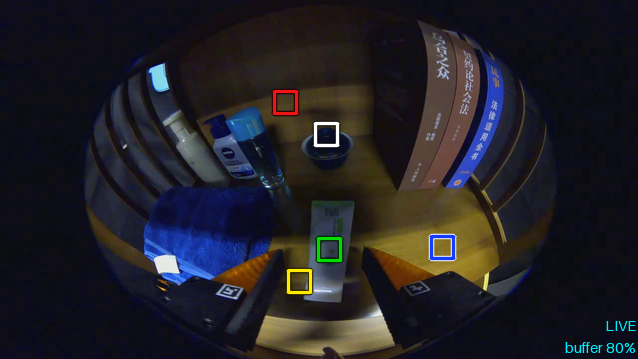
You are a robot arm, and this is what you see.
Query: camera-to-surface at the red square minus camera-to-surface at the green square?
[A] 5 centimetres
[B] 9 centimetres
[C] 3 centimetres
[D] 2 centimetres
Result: B
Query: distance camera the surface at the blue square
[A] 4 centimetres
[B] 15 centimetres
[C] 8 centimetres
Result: B
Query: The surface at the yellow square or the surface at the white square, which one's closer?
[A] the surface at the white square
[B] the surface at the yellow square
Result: B
